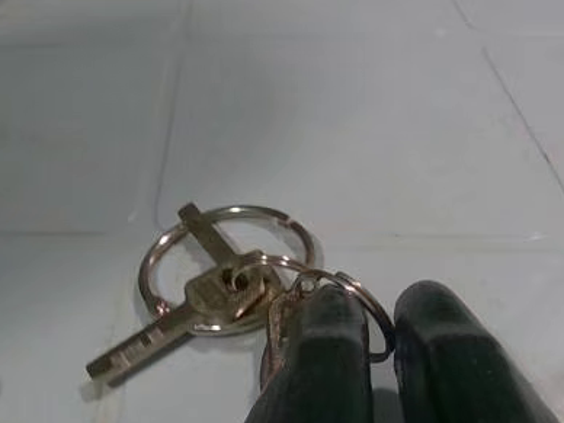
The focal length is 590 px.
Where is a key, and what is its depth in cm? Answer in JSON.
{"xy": [218, 303], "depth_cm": 11.9}
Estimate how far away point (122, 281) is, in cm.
13.2
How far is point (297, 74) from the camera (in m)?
0.196
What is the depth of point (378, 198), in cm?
14.9
